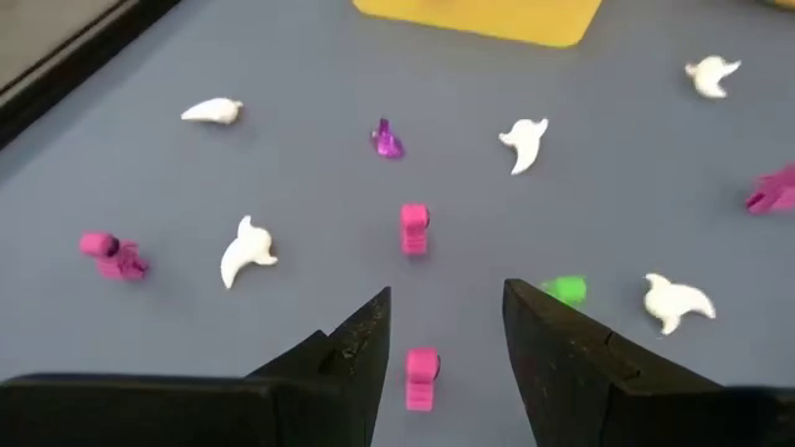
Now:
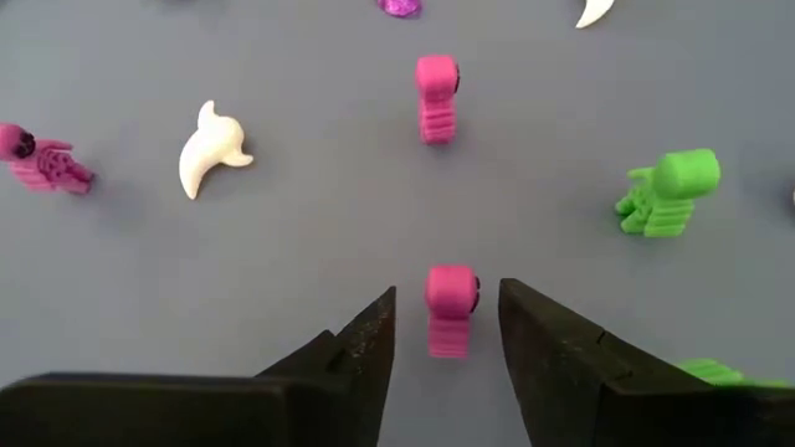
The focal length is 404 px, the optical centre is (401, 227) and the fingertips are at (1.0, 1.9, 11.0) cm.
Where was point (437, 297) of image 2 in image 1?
[412, 368]
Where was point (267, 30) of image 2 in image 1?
[290, 160]
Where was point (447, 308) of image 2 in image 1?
[419, 375]
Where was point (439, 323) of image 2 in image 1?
[412, 386]
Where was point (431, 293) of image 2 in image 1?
[408, 366]
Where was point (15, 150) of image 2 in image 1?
[106, 252]
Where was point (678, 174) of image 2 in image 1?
[561, 292]
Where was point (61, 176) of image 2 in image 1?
[129, 268]
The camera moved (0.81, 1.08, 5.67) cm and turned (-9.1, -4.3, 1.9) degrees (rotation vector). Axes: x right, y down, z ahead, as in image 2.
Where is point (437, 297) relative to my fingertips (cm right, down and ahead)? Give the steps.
Same point in image 1: (412, 368)
Lens distortion: small
Corrected for the turn = (412, 368) rotated by (9.1, 4.3, -1.9) degrees = (445, 299)
Disparity in x = 445 - 437 = 8 px, too small to triangulate
Depth ~ 9.2 cm
Right of the camera = (x - centre x) * depth / focal length = (437 - 401) * 9.2 / 404 = 0.8 cm
Down from the camera = (y - centre y) * depth / focal length = (297 - 227) * 9.2 / 404 = 1.6 cm
Offset = (right, down, depth) - fingertips = (0.8, 1.6, 9.2) - (1.0, 1.9, 11.0) = (-0.2, -0.3, -1.8) cm
Between the fingers? yes
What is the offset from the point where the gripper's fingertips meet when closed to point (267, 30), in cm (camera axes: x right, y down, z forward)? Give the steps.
Same point in image 1: (290, 160)
Lens distortion: small
Corrected for the turn = (290, 160) rotated by (9.1, 4.3, -1.9) degrees = (315, 97)
Disparity in y = 97 - 30 = 67 px
Pixels from centre = 97 - 227 = -130 px
Depth = (focal length * move down - pixels from centre * move ahead) / disparity = (404 * 1.08 - (-130) * 5.67) / 67 = (436.32 - (-737.1)) / 67 = 1173.42 / 67 = 17.5 cm
Right of the camera = (x - centre x) * depth / focal length = (267 - 401) * 17.5 / 404 = -5.8 cm
Down from the camera = (y - centre y) * depth / focal length = (30 - 227) * 17.5 / 404 = -8.5 cm
Offset = (right, down, depth) - fingertips = (-5.8, -8.5, 17.5) - (1.0, 1.9, 11.0) = (-6.8, -10.4, 6.5) cm
Between the fingers? no
